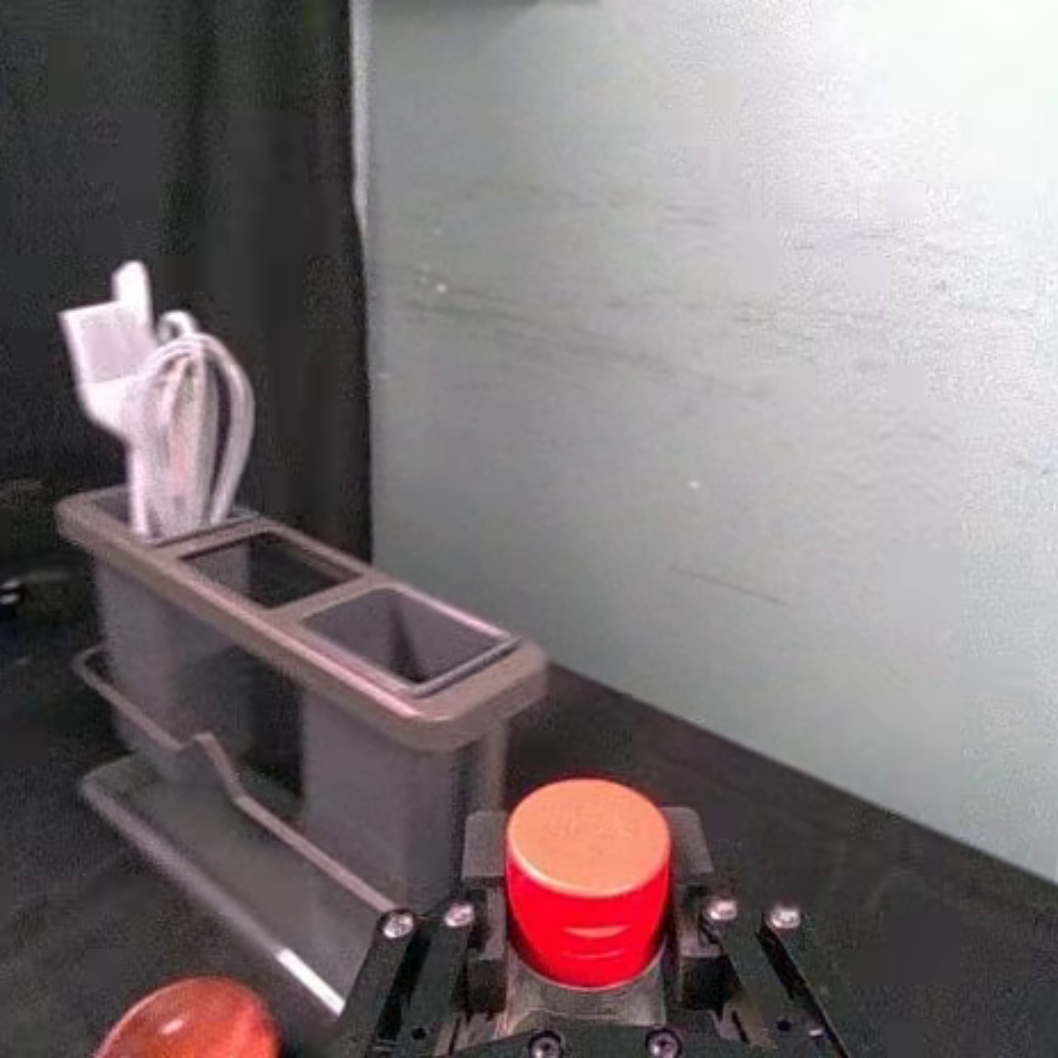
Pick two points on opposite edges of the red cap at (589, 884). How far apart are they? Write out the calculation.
Physical size ≈ 2.6 cm
Edges: (589, 778), (589, 988)
Size in the image = 988 - 778 = 210 px
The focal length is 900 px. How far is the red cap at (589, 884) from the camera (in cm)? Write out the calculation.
Depth = focal length × physical size / size in the image = 900 × 2.6 / 210 = 11.1 cm
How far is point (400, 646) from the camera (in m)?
0.34
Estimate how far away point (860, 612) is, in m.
0.80
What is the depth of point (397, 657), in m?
0.35
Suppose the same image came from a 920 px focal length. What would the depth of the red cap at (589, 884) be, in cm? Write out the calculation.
Depth = focal length × physical size / size in the image = 920 × 2.6 / 210 = 11.4 cm
